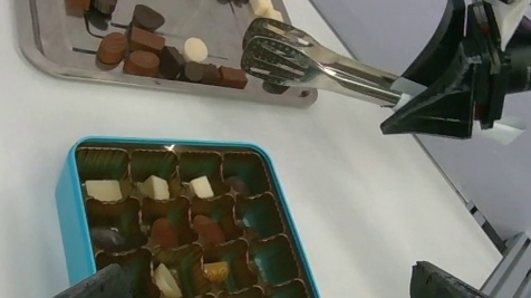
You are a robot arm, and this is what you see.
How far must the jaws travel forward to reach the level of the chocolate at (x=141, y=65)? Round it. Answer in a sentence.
Ignoring sideways offset, the chocolate at (x=141, y=65) is ahead of the fingertips along the gripper's pointing direction by 35 cm.

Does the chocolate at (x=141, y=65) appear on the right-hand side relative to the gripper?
no

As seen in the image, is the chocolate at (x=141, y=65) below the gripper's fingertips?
No.

